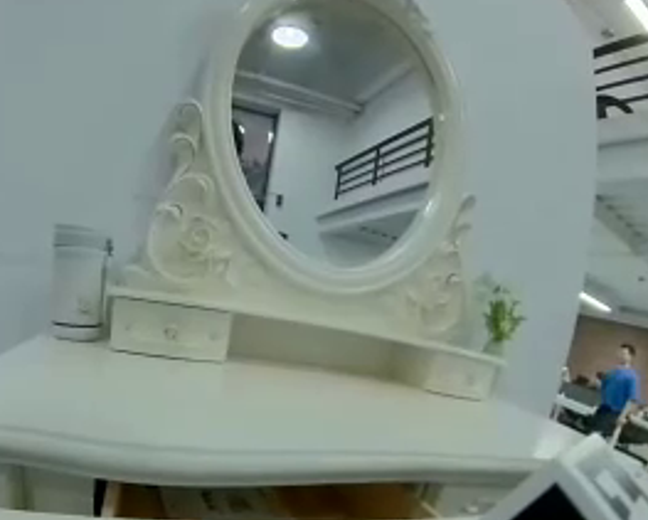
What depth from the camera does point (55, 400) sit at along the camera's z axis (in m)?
0.233

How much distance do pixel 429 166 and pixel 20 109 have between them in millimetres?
813

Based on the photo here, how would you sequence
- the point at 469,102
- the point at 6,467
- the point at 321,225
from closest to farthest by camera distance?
the point at 6,467, the point at 321,225, the point at 469,102

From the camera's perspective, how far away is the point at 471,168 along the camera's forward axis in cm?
91.9

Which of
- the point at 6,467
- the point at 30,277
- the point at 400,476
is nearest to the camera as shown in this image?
the point at 6,467

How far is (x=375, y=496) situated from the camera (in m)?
0.366

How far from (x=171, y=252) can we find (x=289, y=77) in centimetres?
42.2

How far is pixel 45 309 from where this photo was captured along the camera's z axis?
53.3 cm

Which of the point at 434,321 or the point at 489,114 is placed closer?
the point at 434,321

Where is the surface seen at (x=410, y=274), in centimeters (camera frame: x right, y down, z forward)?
(17.3, 2.6, 78.9)

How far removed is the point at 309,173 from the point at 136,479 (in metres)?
0.664

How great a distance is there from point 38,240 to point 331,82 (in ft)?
2.106

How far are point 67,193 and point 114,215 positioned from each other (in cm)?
9.3

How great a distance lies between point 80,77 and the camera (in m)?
0.587

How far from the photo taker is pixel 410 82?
0.882 metres

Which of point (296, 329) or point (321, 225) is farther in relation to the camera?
point (321, 225)

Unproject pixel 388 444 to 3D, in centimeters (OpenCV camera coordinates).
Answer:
(6.7, 16.3, 32.1)

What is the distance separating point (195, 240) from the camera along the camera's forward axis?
23.95 inches

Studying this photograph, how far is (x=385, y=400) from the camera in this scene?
1.701ft

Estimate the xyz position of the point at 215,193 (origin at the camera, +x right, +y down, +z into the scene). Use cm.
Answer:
(-17.5, -11.8, 63.3)

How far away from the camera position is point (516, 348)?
98.9 centimetres

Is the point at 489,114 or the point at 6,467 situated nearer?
the point at 6,467

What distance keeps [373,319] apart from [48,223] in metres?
0.631
